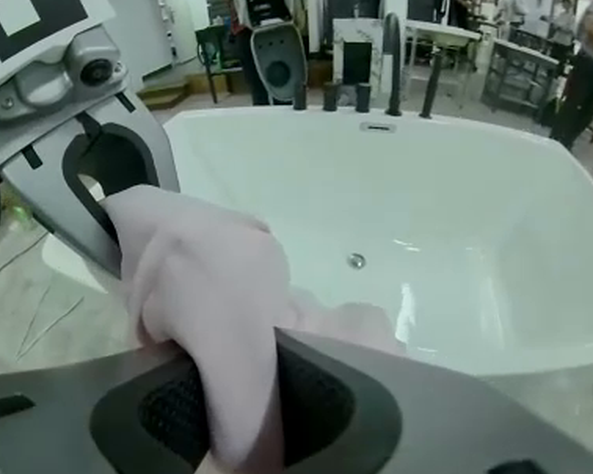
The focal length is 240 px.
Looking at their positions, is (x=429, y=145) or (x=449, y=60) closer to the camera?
(x=429, y=145)

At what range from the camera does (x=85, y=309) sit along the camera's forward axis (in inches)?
35.71

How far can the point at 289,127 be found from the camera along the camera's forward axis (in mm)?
742

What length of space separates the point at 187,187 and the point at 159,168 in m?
0.810

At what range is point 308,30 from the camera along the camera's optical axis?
235.2 centimetres

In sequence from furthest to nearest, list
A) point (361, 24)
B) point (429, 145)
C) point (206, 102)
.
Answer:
point (206, 102)
point (361, 24)
point (429, 145)

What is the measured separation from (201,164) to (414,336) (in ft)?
3.241

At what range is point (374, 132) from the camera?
0.711 m

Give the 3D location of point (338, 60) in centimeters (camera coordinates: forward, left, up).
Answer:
(198.7, -47.3, 171.5)

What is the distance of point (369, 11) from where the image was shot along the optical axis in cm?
192.6

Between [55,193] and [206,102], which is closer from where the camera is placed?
[55,193]

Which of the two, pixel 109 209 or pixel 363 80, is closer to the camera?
pixel 109 209

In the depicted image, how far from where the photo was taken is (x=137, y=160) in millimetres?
138

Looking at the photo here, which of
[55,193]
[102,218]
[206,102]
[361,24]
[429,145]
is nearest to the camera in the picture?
[55,193]

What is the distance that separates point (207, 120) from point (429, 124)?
76.6 cm

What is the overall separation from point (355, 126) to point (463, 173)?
16.42 inches

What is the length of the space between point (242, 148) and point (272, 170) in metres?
0.139

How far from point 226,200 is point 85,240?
0.893 metres

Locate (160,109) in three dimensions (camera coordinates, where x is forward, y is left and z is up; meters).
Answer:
(2.423, 1.694, 1.631)

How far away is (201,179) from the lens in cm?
87.9

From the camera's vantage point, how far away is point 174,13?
2.660 meters

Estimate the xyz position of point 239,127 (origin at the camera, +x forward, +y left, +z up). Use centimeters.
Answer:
(76.9, 19.7, 39.0)

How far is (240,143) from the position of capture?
0.805 m
